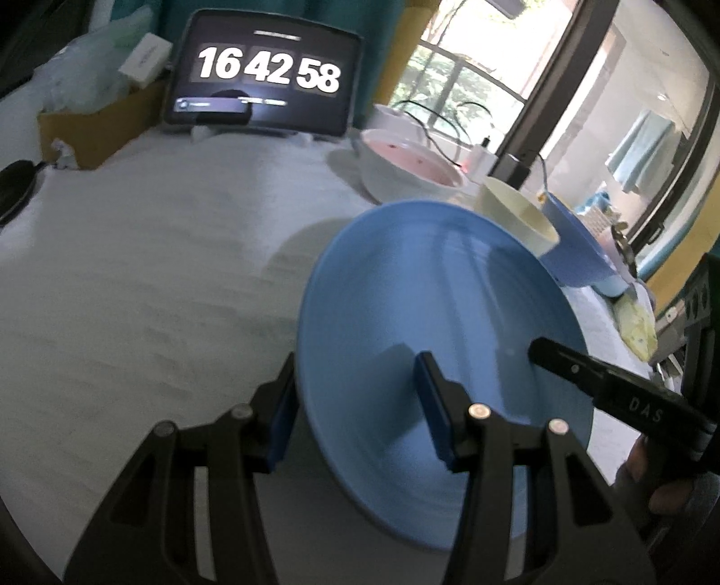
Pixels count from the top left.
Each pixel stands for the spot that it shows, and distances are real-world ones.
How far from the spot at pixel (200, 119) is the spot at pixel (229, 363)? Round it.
29 centimeters

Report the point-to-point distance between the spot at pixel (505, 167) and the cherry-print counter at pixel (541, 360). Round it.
no cherry-print counter in view

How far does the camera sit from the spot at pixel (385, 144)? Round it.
29 centimeters

